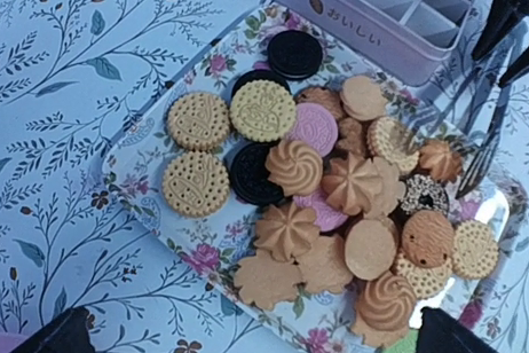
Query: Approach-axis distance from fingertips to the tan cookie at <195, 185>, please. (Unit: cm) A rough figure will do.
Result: 16 cm
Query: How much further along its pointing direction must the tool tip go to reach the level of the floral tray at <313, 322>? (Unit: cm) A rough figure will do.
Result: 11 cm
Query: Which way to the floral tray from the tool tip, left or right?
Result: right
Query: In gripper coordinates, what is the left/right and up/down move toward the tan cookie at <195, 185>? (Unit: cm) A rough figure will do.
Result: left 4 cm, down 6 cm
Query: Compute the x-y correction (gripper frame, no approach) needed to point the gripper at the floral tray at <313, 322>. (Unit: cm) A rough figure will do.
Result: right 4 cm, down 13 cm
